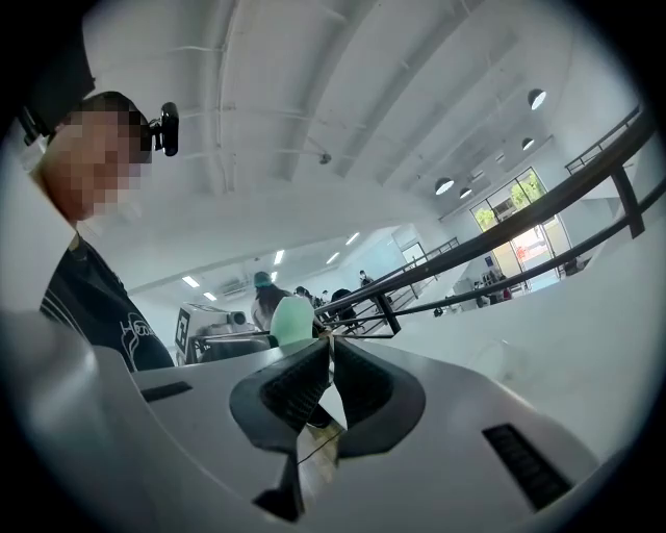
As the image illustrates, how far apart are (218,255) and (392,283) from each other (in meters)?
3.147

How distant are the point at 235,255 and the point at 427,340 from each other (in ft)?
10.914

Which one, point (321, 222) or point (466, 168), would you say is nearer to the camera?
point (321, 222)

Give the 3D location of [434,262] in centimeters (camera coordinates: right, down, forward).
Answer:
(60.3, -1.4, 83.6)

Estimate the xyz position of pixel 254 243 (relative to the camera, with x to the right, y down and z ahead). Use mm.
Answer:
(-1649, -468, 3101)

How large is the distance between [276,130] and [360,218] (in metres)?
3.236

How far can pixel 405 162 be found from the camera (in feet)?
14.989

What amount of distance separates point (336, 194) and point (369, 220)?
4.456 feet

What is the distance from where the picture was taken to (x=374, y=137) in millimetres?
3439

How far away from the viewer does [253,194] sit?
3.148 m

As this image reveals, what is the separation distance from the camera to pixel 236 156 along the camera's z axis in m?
2.186

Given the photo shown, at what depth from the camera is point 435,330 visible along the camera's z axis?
652 millimetres

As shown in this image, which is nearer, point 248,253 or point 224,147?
point 224,147

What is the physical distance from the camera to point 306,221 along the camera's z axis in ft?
12.432

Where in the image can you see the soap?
(290, 318)

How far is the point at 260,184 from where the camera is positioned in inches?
127.86

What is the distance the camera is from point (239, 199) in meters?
2.985

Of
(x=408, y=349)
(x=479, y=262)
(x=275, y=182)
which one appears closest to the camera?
(x=408, y=349)
